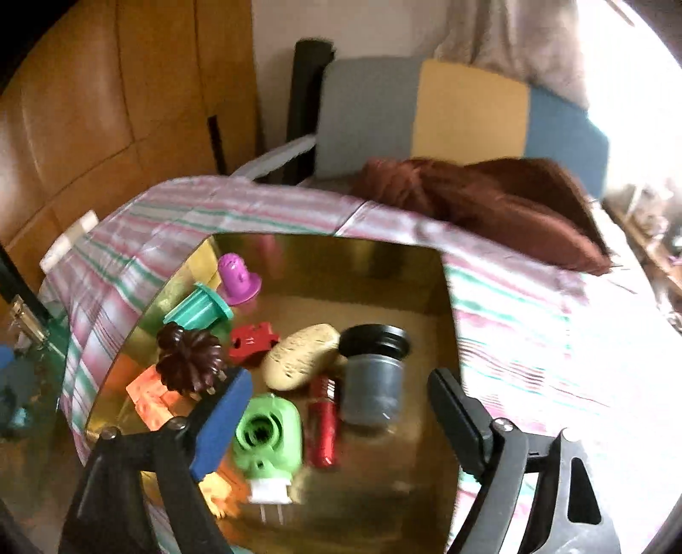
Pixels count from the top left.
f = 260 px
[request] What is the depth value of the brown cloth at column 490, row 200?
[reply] 34.8cm
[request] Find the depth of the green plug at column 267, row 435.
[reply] 15.2cm
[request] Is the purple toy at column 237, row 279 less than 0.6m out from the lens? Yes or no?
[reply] yes
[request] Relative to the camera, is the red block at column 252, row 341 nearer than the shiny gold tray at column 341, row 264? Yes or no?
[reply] yes
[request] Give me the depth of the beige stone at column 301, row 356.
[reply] 19.9cm
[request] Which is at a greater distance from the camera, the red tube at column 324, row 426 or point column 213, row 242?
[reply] point column 213, row 242
